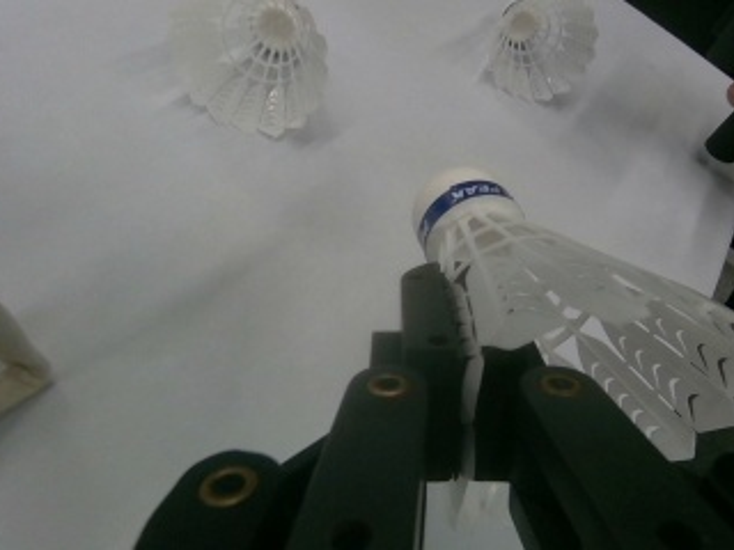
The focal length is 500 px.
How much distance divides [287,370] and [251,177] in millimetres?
87

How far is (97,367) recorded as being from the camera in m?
0.158

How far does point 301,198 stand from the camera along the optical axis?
0.711 ft

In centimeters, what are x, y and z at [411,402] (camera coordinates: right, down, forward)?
(0.6, 1.8, 6.8)

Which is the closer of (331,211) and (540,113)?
(331,211)

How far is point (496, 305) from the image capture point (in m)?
0.087

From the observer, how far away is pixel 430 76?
0.960ft

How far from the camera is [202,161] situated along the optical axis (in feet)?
0.694

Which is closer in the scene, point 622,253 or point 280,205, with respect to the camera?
point 280,205

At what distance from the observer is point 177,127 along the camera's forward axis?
0.217 metres

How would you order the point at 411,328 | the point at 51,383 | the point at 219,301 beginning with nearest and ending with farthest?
the point at 411,328 < the point at 51,383 < the point at 219,301

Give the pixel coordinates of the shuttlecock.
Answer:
(551,299)

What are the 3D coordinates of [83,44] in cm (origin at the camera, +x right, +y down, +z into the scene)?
(-12.5, -10.2, 22.6)

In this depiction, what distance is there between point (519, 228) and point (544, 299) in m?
0.025

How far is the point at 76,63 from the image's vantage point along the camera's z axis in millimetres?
219

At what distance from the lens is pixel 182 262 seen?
18.5 cm

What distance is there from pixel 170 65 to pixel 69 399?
15.8 cm

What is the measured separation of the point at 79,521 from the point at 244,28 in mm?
205
